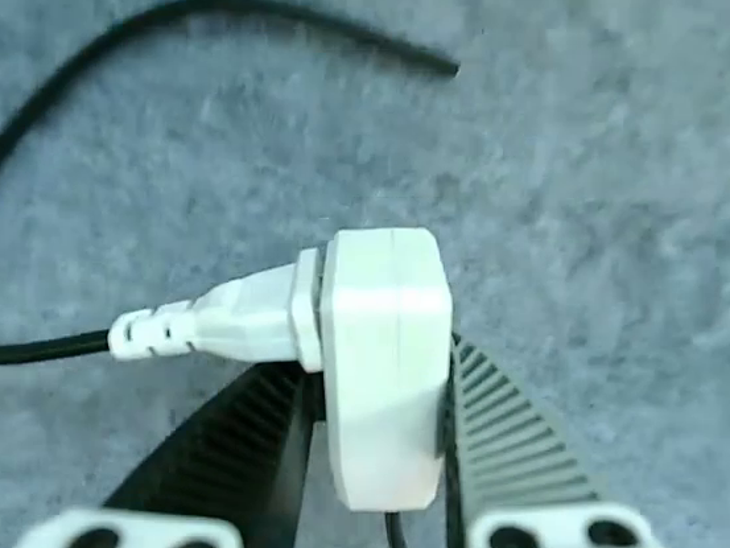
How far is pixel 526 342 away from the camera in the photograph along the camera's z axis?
145mm

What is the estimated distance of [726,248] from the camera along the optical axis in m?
0.137

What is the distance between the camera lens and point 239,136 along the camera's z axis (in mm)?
126

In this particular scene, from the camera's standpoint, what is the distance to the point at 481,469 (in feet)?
0.288

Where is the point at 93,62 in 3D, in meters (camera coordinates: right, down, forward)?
(-0.054, -0.042, 0.120)

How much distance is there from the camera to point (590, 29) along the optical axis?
0.119 metres

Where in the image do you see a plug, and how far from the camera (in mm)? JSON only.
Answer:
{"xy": [238, 318], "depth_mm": 101}

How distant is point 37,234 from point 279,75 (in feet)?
0.209

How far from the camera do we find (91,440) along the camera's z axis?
152mm

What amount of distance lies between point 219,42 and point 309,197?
36 mm

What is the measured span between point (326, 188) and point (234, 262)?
2.7cm

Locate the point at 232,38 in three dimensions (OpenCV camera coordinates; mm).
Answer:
(-26, -47, 119)

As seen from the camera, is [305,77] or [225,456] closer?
[225,456]

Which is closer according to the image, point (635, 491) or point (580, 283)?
point (580, 283)

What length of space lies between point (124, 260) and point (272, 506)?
0.236ft

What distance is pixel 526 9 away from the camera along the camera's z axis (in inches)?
4.63

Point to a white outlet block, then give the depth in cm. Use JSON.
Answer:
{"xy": [383, 321], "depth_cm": 9.8}

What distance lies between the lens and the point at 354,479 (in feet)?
0.372

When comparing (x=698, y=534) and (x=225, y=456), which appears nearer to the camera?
(x=225, y=456)
